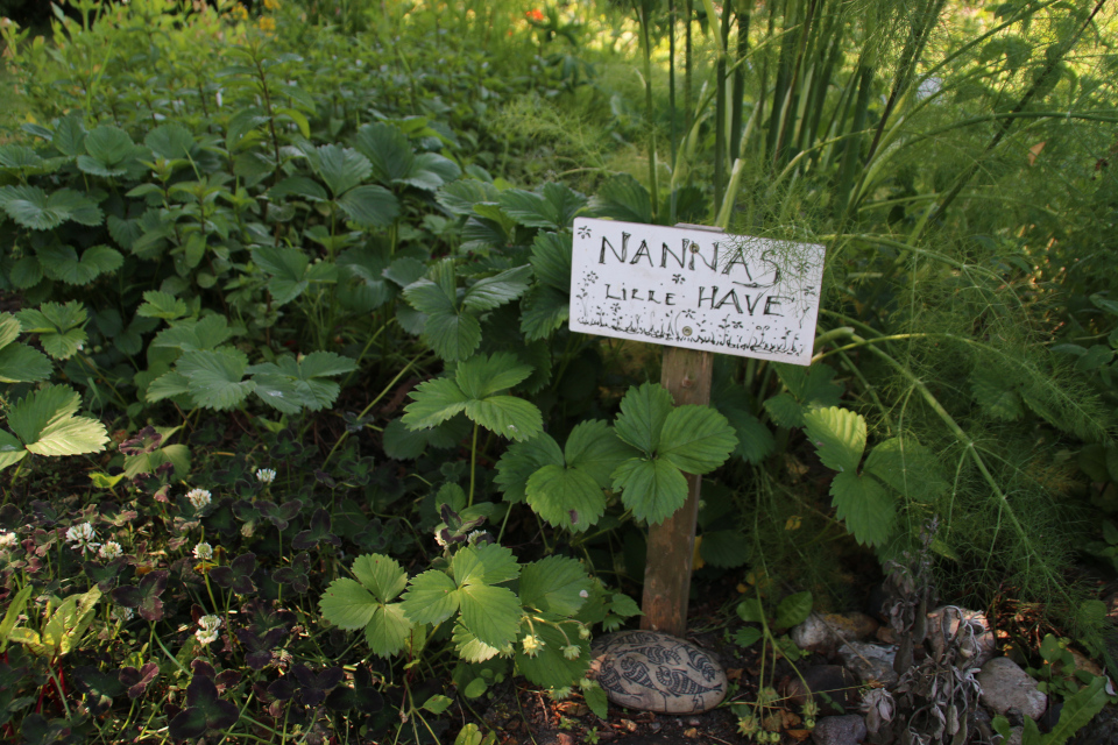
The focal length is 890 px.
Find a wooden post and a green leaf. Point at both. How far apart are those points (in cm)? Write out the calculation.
Wooden post: pixel (683, 524), depth: about 78.4 cm
Green leaf: pixel (543, 206), depth: about 85.3 cm
Gap across the image: about 31.8 cm
Depth gap = 85.3 - 78.4 = 6.9 cm
Total distance = sqrt(gap across the image^2 + depth gap^2) = sqrt(31.8^2 + 6.9^2) = 32.5 cm
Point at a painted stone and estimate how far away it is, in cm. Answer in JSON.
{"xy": [657, 673], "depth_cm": 76.9}
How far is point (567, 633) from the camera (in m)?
0.713
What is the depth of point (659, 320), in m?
0.746
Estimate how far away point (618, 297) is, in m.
0.752
